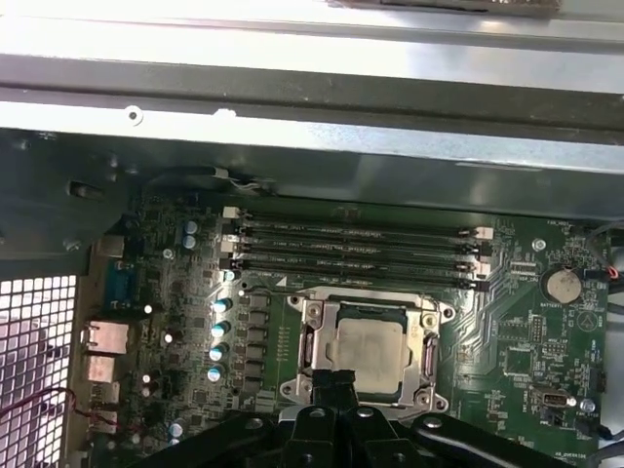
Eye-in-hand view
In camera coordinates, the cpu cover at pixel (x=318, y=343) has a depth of 23.1 centimeters.
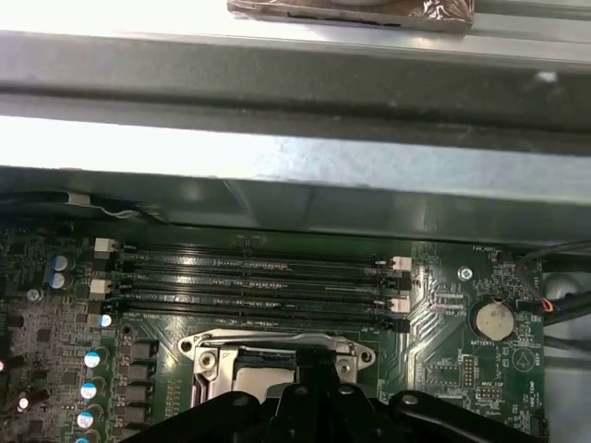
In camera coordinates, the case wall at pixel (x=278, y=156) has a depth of 5.0 centimeters.
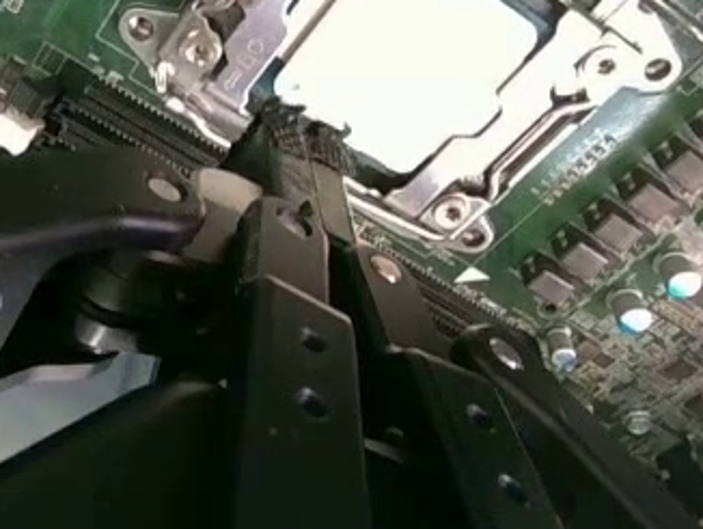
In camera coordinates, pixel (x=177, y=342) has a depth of 11.1 centimeters.
